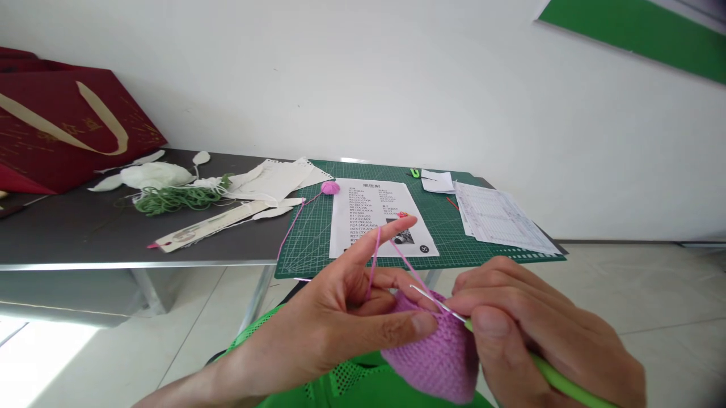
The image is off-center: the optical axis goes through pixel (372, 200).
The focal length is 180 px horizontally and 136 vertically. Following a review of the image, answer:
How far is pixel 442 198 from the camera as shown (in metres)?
0.52

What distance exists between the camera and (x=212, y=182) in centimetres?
35.5

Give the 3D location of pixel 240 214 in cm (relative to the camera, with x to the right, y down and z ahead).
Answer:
(-24.9, 3.6, 33.9)

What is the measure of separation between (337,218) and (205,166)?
1.263 ft

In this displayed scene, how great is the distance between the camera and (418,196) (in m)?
0.50

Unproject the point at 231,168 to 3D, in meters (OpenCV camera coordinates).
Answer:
(-0.354, -0.107, 0.450)

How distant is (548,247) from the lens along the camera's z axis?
1.385 ft

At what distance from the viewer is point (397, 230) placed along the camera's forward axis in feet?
0.47

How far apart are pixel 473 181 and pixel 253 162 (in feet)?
2.27

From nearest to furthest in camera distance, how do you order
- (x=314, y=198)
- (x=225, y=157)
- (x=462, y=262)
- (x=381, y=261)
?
(x=381, y=261)
(x=462, y=262)
(x=314, y=198)
(x=225, y=157)

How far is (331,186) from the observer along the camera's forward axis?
41.2cm

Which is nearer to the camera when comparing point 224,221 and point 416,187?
point 224,221

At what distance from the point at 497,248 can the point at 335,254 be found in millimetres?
348

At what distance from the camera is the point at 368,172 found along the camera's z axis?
1.862 ft

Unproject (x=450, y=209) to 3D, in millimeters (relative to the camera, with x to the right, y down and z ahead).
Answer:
(209, 30, 480)

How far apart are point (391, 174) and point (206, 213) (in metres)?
0.47

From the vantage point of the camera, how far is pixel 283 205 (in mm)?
370

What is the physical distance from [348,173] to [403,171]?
0.627 ft

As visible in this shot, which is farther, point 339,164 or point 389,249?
point 339,164

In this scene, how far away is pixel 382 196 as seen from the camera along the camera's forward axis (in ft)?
1.55

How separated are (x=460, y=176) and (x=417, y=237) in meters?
0.40

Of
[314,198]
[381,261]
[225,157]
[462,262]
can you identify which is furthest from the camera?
[225,157]

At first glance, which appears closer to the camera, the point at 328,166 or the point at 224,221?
the point at 224,221
